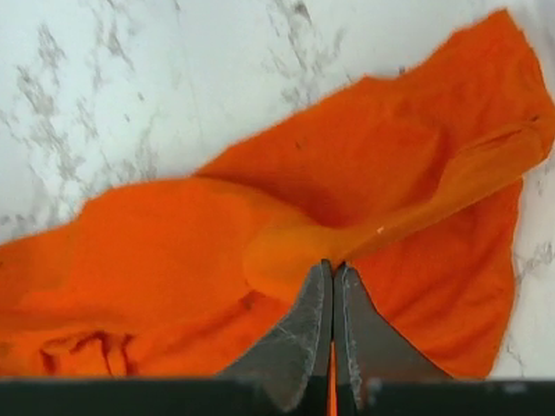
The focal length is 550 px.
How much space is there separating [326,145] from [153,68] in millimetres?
187

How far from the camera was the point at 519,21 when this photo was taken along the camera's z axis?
0.34m

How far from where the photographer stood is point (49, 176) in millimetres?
537

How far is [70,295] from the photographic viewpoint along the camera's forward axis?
472 mm

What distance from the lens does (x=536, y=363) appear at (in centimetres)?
32.8

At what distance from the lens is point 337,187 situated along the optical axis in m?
0.38

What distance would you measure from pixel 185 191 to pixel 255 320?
11.1cm

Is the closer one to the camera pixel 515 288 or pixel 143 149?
pixel 515 288

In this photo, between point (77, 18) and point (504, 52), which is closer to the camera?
point (504, 52)

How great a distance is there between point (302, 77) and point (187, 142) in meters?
0.11

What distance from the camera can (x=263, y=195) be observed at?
1.284 feet

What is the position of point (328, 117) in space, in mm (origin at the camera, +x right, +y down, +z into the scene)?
(37, -64, 386)

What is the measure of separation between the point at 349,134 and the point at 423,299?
0.405ft

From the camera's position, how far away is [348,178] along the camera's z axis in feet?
1.24

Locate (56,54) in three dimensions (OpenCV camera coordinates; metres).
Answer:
(-0.209, -0.146, 0.542)

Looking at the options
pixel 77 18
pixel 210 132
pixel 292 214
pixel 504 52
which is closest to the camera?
pixel 504 52

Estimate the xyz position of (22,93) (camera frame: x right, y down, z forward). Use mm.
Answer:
(-247, -112, 560)

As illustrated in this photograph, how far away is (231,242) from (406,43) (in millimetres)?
190

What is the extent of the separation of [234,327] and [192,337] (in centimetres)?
4.0

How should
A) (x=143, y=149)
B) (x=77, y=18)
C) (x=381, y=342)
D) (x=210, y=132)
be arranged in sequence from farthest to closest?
(x=77, y=18) > (x=143, y=149) > (x=210, y=132) > (x=381, y=342)

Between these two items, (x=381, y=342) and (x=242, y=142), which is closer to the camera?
(x=381, y=342)

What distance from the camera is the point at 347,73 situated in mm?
399

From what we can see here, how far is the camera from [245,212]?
0.39 m
